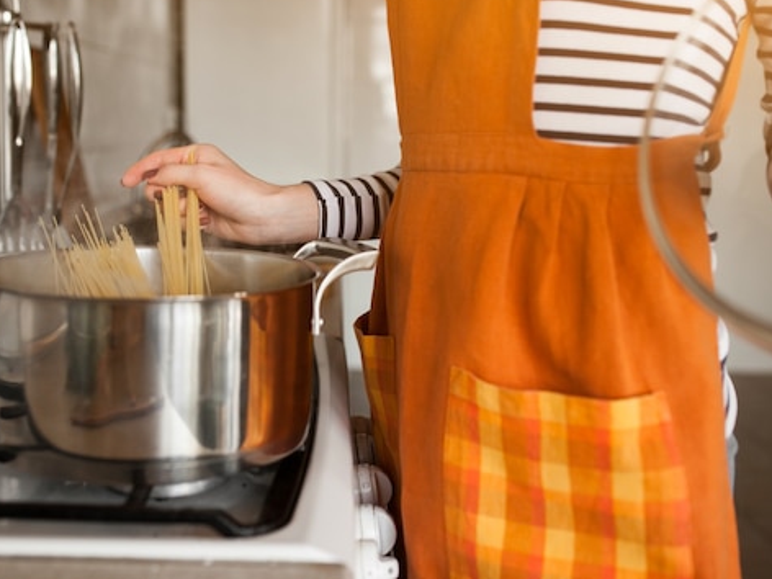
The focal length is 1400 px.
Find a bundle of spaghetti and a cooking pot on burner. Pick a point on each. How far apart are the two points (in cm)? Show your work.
Bundle of spaghetti: at (174, 246), depth: about 112.0 cm
Cooking pot on burner: at (146, 363), depth: about 91.1 cm
Offset across the image: about 7.6 cm
Depth offset = 112.0 - 91.1 = 20.9 cm
Straight-line distance = sqrt(offset across the image^2 + depth offset^2) = sqrt(7.6^2 + 20.9^2) = 22.2 cm
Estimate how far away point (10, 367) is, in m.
0.94
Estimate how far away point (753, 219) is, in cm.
89.8
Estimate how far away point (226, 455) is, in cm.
93.7
